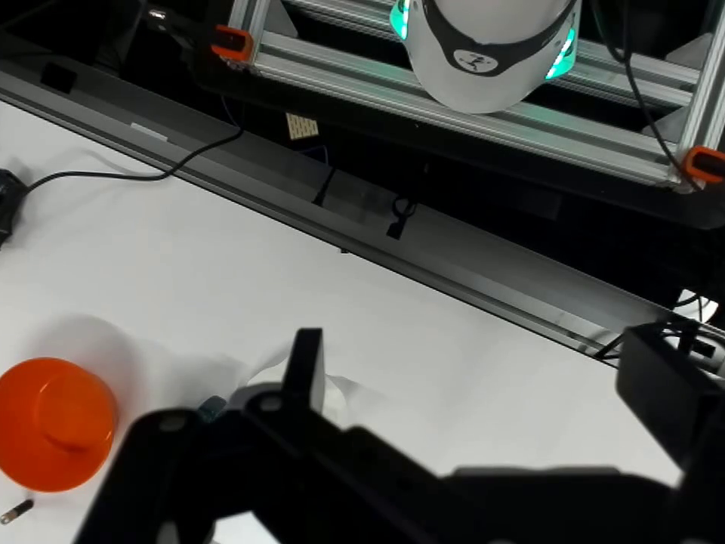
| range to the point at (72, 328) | 31.1 in |
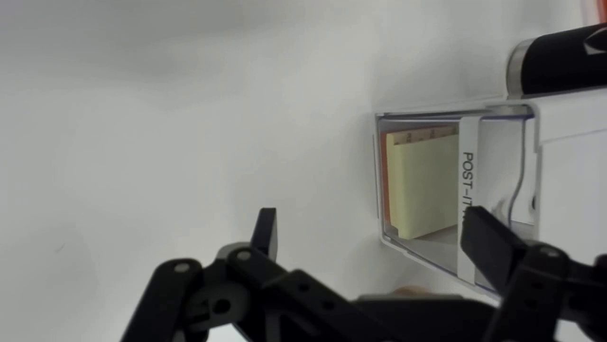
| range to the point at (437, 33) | 12.0 in |
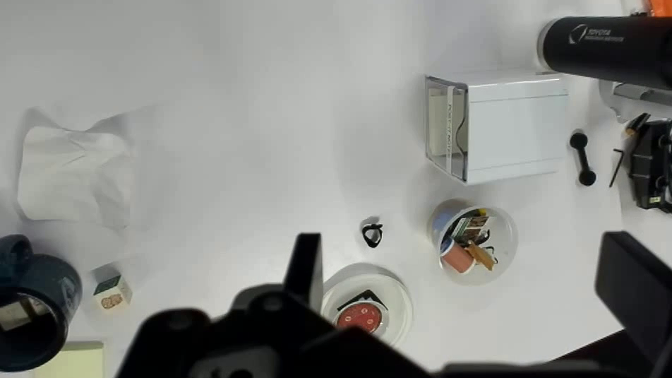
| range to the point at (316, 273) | 5.4 in |
